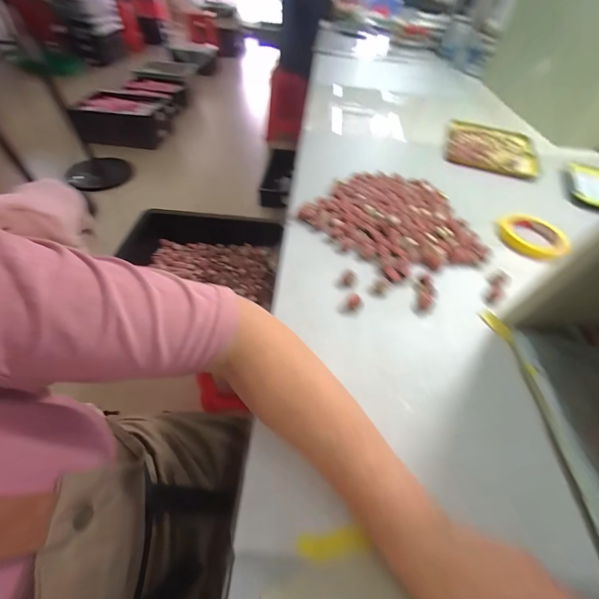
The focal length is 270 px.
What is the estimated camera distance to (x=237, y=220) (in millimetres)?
752

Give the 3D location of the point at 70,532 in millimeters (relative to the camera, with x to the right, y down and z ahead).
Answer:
(-132, 134, 155)

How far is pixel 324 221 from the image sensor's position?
0.444 m

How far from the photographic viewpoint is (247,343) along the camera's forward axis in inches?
7.72

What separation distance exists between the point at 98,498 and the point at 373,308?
12.34 inches

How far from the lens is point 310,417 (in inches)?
7.62

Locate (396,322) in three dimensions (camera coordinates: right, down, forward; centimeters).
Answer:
(12.5, 3.0, 34.7)

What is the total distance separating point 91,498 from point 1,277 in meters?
0.142

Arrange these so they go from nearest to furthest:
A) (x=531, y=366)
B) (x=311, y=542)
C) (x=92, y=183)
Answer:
(x=311, y=542) < (x=531, y=366) < (x=92, y=183)

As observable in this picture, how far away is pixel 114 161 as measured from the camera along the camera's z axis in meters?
2.041

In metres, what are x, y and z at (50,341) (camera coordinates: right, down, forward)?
(-0.128, 0.022, 0.137)

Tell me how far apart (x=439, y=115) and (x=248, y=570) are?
184.3cm

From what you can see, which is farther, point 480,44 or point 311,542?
point 480,44

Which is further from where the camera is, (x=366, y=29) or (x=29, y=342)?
(x=366, y=29)

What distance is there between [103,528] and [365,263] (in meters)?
0.385

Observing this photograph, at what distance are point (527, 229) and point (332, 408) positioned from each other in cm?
50.7

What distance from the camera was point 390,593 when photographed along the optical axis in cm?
18.6

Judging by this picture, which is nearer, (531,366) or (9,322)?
(9,322)

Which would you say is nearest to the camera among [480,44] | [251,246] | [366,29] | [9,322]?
[9,322]

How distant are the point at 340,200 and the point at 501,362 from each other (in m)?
0.338

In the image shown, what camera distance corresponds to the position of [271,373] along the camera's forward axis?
0.652 ft

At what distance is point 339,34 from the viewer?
143.0 cm

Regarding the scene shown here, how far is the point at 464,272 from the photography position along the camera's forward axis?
0.405 meters
